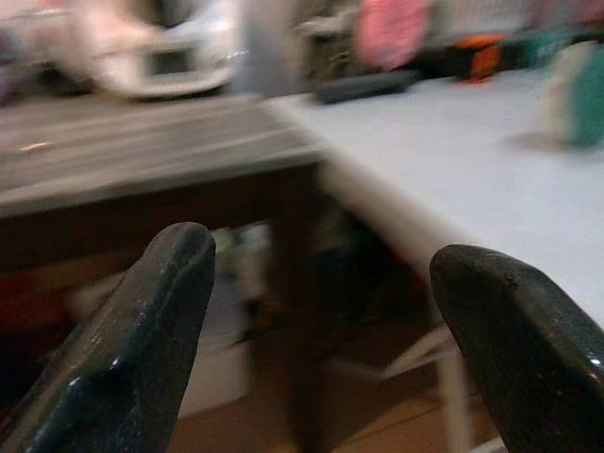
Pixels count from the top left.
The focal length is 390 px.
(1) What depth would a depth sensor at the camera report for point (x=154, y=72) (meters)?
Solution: About 0.777 metres
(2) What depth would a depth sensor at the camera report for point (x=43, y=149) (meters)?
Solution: About 0.514 metres
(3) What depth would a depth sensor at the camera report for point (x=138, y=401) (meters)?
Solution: About 0.060 metres
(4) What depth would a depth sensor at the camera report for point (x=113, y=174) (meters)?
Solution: About 0.419 metres
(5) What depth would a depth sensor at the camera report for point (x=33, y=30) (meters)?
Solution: About 0.838 metres
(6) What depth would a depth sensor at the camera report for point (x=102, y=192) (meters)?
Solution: About 0.388 metres
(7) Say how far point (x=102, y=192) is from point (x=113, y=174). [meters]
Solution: About 0.039 metres
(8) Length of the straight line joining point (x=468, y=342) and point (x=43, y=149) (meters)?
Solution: About 0.592 metres
